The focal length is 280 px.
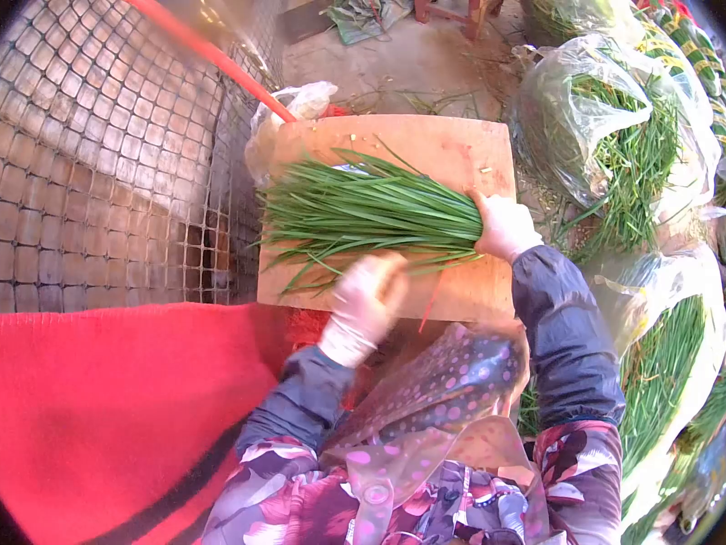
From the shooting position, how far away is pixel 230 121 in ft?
1.718

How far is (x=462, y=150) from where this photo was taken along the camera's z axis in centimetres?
43.4

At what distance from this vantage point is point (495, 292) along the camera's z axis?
1.369 ft

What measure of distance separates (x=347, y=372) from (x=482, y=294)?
0.252 meters

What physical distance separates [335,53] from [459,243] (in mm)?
862

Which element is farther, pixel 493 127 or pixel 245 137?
pixel 245 137

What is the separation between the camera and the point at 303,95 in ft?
1.853

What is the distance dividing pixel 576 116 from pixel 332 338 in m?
0.521

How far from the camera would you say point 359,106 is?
0.756 m

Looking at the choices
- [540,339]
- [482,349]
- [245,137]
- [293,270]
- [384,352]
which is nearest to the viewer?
[540,339]

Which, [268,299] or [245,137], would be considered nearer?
[268,299]

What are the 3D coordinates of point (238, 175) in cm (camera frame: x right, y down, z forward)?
(-29.4, -22.8, 58.2)

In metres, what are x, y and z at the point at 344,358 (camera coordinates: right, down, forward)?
(-0.021, 0.100, 0.312)

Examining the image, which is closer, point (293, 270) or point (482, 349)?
point (482, 349)

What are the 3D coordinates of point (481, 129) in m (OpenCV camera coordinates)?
(0.218, -0.262, 0.430)

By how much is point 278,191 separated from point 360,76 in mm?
596

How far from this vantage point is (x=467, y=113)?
694mm

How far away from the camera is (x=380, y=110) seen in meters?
0.748

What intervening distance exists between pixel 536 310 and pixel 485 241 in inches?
5.18

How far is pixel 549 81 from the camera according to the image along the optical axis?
344 mm

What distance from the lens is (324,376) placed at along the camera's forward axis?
0.299m

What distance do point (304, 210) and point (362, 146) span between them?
154 millimetres

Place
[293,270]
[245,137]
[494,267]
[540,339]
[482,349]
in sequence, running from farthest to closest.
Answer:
1. [245,137]
2. [293,270]
3. [494,267]
4. [482,349]
5. [540,339]
